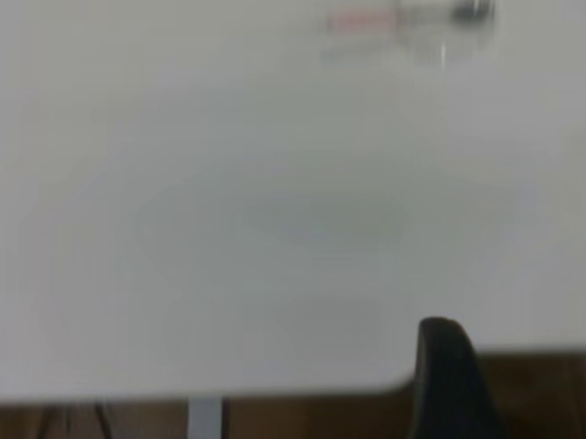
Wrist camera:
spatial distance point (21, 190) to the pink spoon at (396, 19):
334mm
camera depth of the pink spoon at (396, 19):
550mm
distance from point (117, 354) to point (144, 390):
33mm
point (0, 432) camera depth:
1217mm
